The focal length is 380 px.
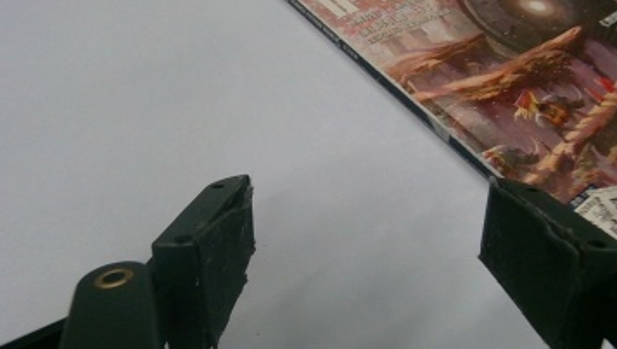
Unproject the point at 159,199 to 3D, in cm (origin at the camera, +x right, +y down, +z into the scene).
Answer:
(-5.5, 0.9, 14.4)

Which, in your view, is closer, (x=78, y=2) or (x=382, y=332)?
(x=382, y=332)

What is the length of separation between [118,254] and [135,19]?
0.142 m

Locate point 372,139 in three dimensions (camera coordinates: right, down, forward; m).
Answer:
(0.028, -0.015, 0.163)

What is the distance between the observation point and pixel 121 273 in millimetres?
67

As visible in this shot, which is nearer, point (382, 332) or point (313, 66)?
point (382, 332)

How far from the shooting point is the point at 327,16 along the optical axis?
20.6 centimetres

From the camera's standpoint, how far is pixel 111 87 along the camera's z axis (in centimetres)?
18.0

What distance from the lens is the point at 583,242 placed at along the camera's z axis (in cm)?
6.4

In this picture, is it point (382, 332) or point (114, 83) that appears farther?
point (114, 83)

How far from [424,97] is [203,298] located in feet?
0.446

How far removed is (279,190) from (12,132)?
0.377ft

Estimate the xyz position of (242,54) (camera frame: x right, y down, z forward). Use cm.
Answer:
(-3.3, -6.2, 19.6)

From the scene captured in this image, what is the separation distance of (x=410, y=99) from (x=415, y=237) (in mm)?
68

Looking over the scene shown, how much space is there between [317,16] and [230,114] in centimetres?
8.1

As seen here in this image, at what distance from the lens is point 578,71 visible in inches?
7.16

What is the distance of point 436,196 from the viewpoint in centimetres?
14.5

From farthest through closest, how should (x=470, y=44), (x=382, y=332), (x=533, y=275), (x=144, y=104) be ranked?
1. (x=470, y=44)
2. (x=144, y=104)
3. (x=382, y=332)
4. (x=533, y=275)

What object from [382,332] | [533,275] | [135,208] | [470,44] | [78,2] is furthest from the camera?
[78,2]

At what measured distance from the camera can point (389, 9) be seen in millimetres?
210

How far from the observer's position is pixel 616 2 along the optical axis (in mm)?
215

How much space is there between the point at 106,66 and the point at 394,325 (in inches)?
6.95

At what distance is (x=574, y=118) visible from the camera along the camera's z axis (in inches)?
6.40
